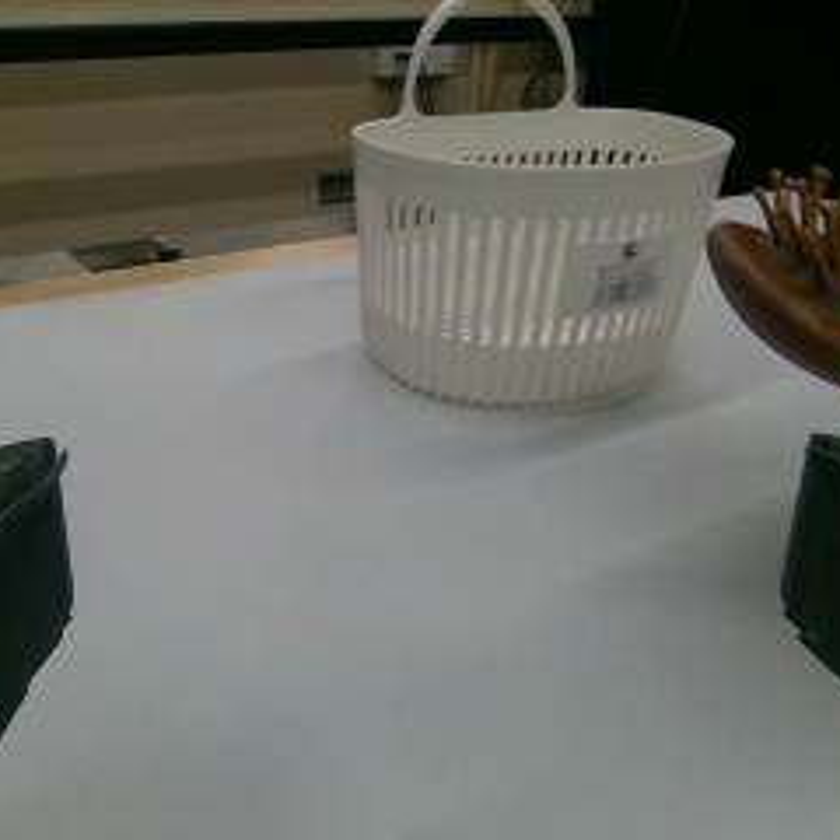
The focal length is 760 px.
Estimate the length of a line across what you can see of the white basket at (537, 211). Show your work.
Real span ≈ 14.4 cm
Edge pixels: (354, 157), (693, 257)
Apparent span = √((693 − 354)² + (257 − 157)²) = 353 px
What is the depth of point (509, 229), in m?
0.277
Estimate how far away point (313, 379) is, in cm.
34.7
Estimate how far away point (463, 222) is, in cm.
28.0
